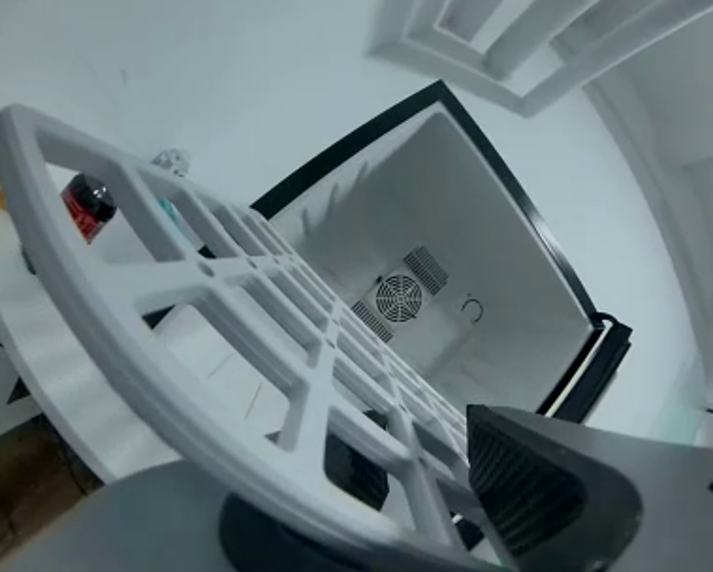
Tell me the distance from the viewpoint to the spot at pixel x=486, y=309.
0.511 meters, roughly.
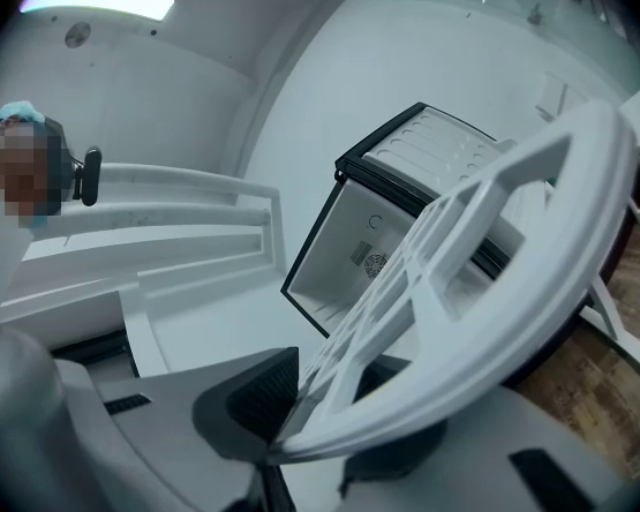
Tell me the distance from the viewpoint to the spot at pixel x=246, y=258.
1.290 meters, roughly.
